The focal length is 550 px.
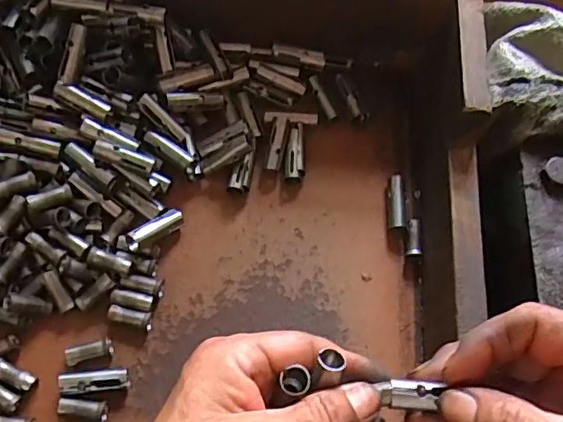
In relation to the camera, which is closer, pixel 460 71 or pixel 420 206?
pixel 460 71

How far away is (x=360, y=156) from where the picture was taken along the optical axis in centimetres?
38.3

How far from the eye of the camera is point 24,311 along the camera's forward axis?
0.309m

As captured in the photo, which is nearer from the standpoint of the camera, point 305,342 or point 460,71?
point 305,342

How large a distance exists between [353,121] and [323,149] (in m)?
0.030

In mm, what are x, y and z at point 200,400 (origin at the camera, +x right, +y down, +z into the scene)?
(-31, 72, 209)

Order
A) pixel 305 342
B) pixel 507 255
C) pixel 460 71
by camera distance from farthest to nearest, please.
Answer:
pixel 507 255 → pixel 460 71 → pixel 305 342

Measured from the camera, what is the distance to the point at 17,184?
0.318m

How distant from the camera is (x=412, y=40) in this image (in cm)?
39.6

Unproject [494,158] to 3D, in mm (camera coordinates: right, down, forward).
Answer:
(143, -35, 368)

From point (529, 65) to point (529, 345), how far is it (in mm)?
219

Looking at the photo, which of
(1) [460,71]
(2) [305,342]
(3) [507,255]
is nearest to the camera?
(2) [305,342]

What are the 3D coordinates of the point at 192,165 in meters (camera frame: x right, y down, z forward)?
(-0.056, -0.029, 0.350)

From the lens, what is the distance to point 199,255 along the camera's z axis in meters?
0.346

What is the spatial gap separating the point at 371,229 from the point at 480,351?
5.71 inches

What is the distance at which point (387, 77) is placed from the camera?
40.9 centimetres

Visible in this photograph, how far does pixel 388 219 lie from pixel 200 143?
0.135 meters

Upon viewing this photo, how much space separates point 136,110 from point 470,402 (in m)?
0.254

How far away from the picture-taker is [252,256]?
0.347 metres

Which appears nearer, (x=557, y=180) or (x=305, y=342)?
(x=305, y=342)

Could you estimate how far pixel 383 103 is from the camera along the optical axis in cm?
40.3

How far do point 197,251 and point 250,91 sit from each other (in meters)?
0.119

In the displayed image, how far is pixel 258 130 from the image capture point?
14.60 inches
